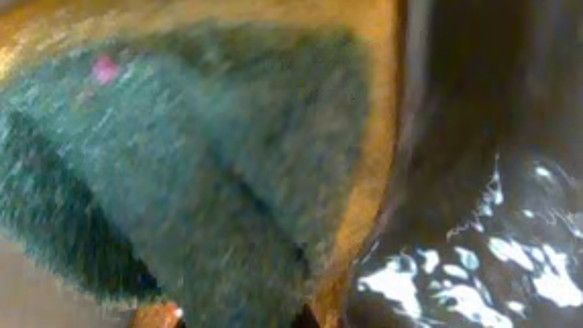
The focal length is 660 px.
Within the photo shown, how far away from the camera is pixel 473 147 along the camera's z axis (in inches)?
3.40

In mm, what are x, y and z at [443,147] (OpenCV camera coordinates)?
(19, -2, 87)

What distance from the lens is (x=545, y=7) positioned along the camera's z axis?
0.252 feet

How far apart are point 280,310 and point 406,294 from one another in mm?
25

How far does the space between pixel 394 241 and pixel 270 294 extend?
2.2 cm

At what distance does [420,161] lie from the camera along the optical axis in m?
0.088

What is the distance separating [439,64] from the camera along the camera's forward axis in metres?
0.082

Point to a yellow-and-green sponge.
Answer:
[190, 161]

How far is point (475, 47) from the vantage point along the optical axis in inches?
3.17

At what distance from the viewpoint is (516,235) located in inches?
3.60

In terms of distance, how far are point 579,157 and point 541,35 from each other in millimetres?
17

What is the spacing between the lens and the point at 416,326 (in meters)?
0.099

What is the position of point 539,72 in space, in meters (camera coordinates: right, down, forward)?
(0.030, -0.011, 0.081)

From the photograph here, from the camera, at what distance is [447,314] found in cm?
9.7
